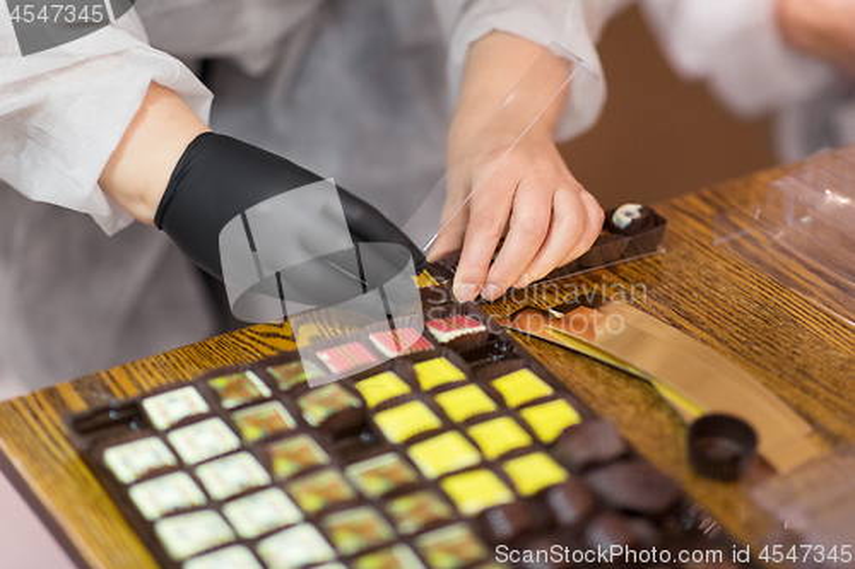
(1) Give the depth of the round chocolate truffle at x=635, y=487 relative to the camera. Tell me briefly.
Solution: 0.550 m from the camera.
(2) Which sits closer to the camera, the white chocolate square at x=262, y=513 or the black latex glove at x=250, y=185, in this frame? Tell me briefly.
Solution: That would be the white chocolate square.
(3) Measure how far the black latex glove at x=250, y=185 and the white chocolate square at x=262, y=513 are from each other. Tell me briefly.
Solution: Straight line: 0.208 m.
(4) From the image, estimate how long the round chocolate truffle at x=635, y=487 really is. Tell me briefly.
Solution: close to 0.043 m
